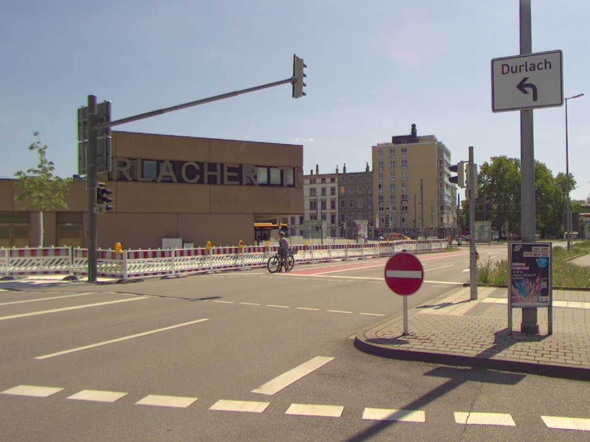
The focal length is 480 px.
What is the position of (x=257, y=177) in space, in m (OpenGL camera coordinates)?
(-2.47, 2.86, -33.35)

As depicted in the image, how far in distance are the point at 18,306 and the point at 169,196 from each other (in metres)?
21.7

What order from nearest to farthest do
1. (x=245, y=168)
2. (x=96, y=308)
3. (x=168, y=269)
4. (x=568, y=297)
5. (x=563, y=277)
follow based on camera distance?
(x=96, y=308)
(x=568, y=297)
(x=563, y=277)
(x=168, y=269)
(x=245, y=168)

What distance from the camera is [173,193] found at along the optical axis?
3111 cm

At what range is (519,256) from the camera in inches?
252

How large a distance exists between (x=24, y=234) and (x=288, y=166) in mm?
16010

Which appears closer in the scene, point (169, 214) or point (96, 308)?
point (96, 308)

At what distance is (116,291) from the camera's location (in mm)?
11974

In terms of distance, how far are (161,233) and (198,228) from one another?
7.60 feet

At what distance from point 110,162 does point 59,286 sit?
17.1 metres

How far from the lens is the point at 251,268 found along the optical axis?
19860 millimetres

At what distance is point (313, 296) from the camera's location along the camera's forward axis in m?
11.1

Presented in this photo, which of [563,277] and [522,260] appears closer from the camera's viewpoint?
[522,260]

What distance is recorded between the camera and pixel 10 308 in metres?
9.54

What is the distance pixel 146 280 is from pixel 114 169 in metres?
17.2

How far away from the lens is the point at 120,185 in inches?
1186

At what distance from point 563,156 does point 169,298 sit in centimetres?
3601

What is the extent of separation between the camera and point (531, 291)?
21.1ft

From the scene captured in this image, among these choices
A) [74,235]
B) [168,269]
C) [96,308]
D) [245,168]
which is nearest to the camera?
[96,308]

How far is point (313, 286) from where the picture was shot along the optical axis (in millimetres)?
12860

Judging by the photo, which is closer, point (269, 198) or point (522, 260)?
point (522, 260)

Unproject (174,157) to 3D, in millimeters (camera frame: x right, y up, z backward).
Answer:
(-7460, 3837, -31365)

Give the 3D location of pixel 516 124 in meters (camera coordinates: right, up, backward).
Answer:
(3.14, 1.32, -6.53)
